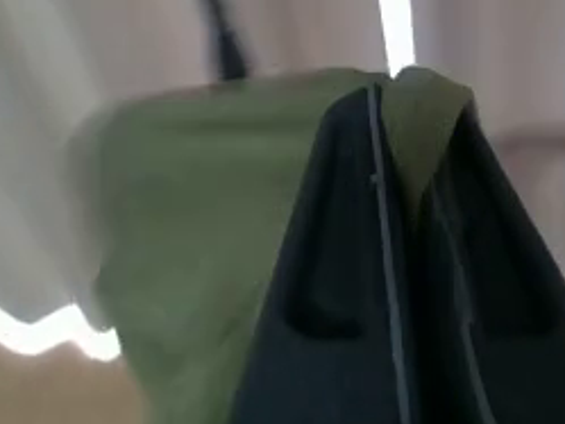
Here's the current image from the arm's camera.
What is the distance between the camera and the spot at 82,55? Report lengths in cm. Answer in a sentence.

From the lens, the spot at 82,55 is about 94.1 cm away.

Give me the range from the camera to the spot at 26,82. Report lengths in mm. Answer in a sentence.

The spot at 26,82 has a depth from the camera of 992 mm.

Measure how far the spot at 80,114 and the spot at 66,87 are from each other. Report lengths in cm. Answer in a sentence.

The spot at 80,114 and the spot at 66,87 are 4.7 cm apart.

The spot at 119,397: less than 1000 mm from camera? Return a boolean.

false

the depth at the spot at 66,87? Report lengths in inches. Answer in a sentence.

From the lens, the spot at 66,87 is about 39.0 in away.

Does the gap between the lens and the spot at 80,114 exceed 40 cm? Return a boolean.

true

